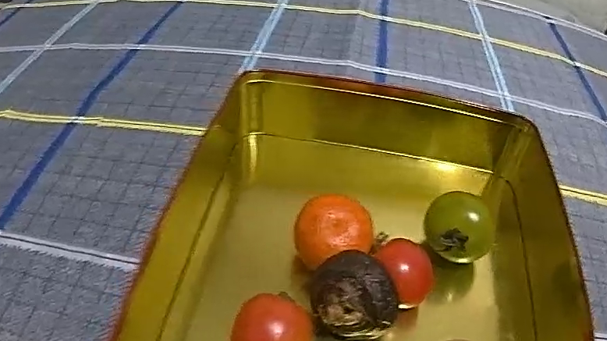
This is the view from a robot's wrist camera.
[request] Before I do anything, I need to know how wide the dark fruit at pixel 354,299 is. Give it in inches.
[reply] 1.4
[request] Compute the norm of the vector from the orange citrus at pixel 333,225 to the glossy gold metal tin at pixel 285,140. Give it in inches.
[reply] 3.8
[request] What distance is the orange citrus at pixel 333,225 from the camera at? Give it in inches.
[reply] 8.4
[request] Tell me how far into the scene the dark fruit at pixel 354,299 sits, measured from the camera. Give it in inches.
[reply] 7.3
